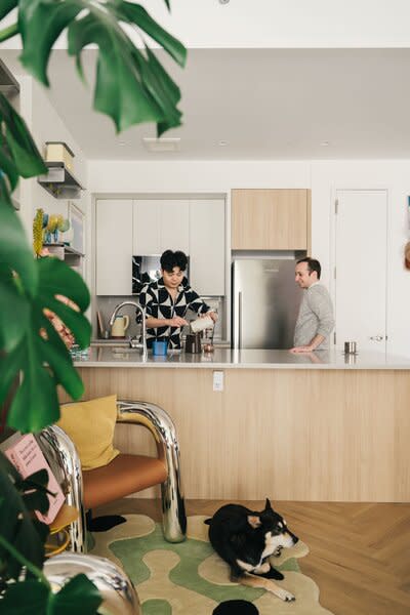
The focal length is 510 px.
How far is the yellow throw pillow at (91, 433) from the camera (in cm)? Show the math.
Endpoints: (91, 399), (90, 470)
Real span ≈ 30.6 cm
Span in the image = √((91 - 90)² + (470 - 399)²) = 71 px
Distance from the camera = focal length × real span / span in the image = 510 × 30.6 / 71 = 219.8 cm
